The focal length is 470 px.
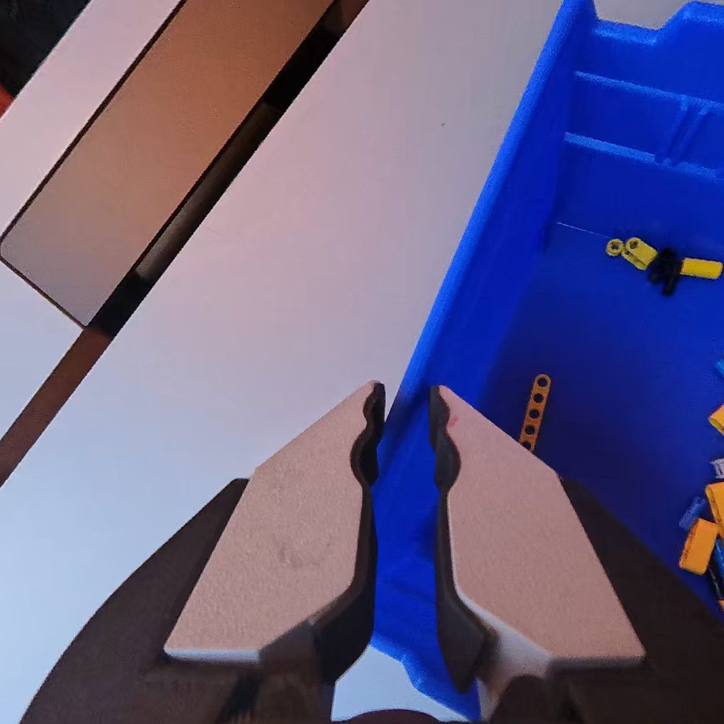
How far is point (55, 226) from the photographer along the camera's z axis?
0.34m

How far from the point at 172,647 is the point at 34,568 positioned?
274mm

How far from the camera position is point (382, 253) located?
271 mm

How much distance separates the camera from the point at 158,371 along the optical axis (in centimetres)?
28.7

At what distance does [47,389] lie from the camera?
30.4 cm

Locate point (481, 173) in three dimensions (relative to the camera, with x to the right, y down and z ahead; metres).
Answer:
(0.067, -0.100, 0.269)

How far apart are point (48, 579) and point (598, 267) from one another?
1.116ft

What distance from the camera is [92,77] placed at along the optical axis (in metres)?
0.36

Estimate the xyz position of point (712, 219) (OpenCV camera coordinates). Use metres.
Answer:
(0.150, -0.060, 0.197)

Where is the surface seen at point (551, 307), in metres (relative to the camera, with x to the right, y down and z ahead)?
(0.096, -0.026, 0.234)

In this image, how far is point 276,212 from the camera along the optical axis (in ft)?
0.97

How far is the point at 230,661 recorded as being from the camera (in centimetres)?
6.0

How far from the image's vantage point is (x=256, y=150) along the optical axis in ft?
1.04

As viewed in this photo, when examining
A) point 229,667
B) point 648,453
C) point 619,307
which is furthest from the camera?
point 619,307

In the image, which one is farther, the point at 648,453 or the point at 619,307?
the point at 619,307

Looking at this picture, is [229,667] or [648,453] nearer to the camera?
[229,667]

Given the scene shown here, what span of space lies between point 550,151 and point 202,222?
204 millimetres

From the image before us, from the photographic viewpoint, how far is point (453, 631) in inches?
2.65

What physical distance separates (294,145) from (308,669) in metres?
0.30

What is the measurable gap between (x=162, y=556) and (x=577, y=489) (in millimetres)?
76

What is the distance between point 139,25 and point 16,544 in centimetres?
33.7

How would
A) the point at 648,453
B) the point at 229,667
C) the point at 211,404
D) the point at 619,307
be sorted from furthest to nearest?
the point at 211,404 → the point at 619,307 → the point at 648,453 → the point at 229,667
